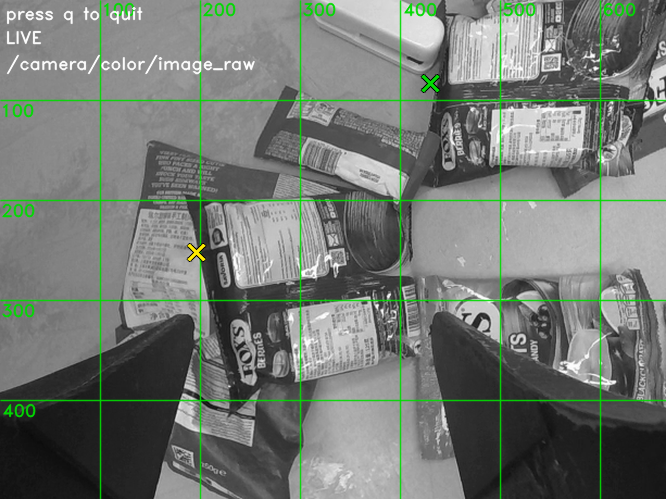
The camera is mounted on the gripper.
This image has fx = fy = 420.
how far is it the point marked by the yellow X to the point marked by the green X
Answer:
about 227 millimeters
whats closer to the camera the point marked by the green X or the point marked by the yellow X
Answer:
the point marked by the yellow X
